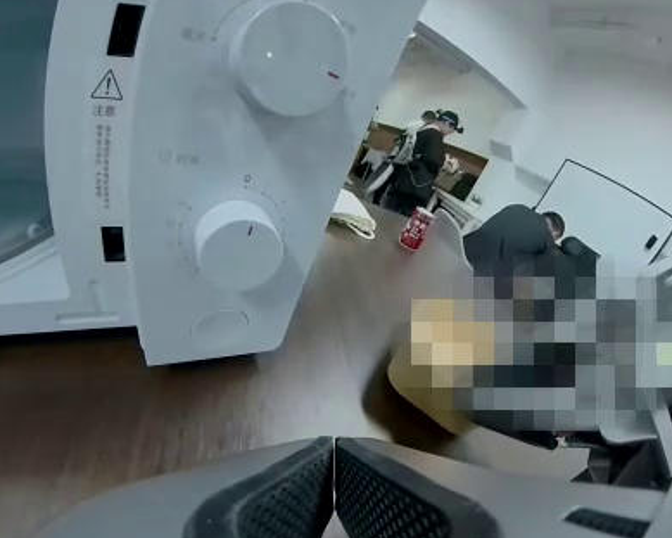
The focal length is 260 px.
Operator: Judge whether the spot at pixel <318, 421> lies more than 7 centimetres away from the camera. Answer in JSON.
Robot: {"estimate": true}
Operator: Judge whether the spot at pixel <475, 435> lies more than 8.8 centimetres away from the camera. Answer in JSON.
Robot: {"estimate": true}
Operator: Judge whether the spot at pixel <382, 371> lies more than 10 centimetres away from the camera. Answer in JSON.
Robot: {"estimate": true}
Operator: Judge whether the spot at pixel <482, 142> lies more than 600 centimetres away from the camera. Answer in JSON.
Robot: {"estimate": false}
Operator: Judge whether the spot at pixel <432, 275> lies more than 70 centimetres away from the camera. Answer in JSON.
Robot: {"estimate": false}
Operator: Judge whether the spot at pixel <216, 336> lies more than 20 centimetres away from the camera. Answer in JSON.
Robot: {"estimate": false}
